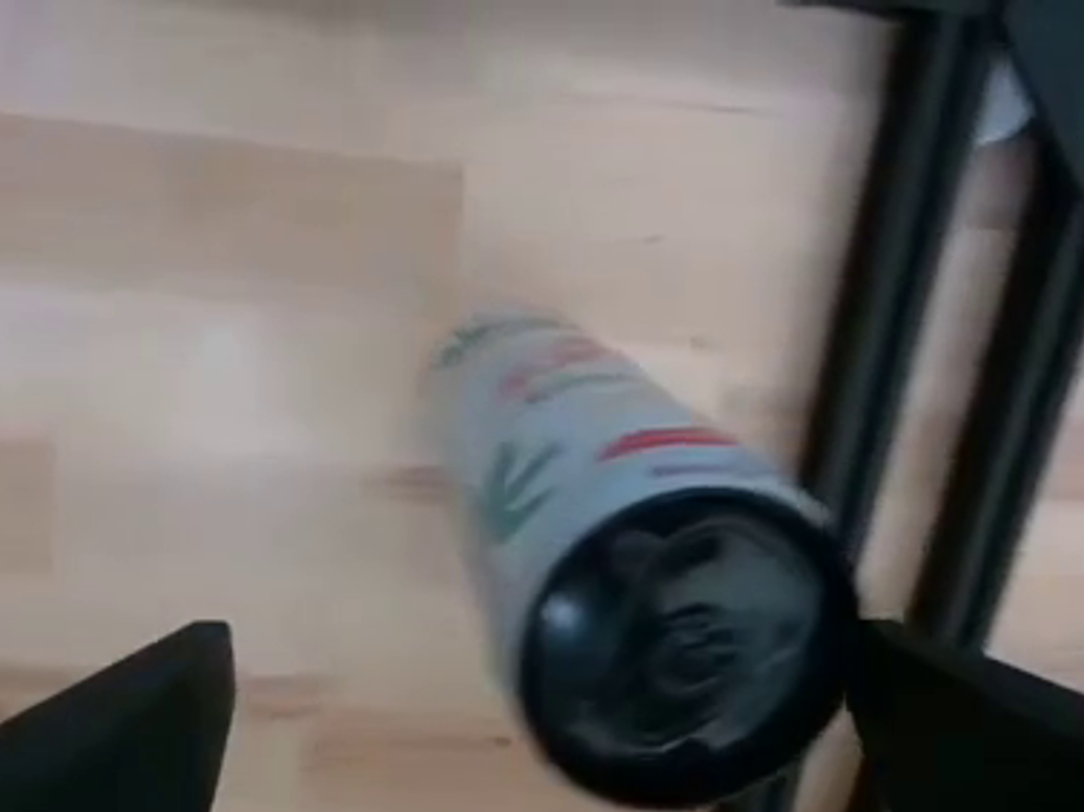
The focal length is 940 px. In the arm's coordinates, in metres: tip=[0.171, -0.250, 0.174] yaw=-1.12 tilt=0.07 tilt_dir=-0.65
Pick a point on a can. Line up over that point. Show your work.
Can: pixel (655, 555)
Going straight down, the gripper lands at: (527, 551)
Offset right in the picture ~ 0.018 m
Offset up in the picture ~ 0.002 m
Picture right, in the arm's axes = (cos(yaw), sin(yaw)) = (cos(-1.12), sin(-1.12)) = (0.436, -0.900)
Picture up, in the arm's axes = (-sin(yaw), cos(yaw)) = (0.900, 0.436)
Move = offset right * picture right + offset up * picture up = 0.018 * (0.436, -0.900) + 0.002 * (0.900, 0.436) = (0.010, -0.015) m
Goal = tip + move = (0.171, -0.250) + (0.010, -0.015) = (0.181, -0.265) m
Distance to move = sqrt(0.010**2 + (-0.015)**2) = 0.018 m
Lined up to begin with (within 0.02 m)? 0.018 < 0.02, so yes
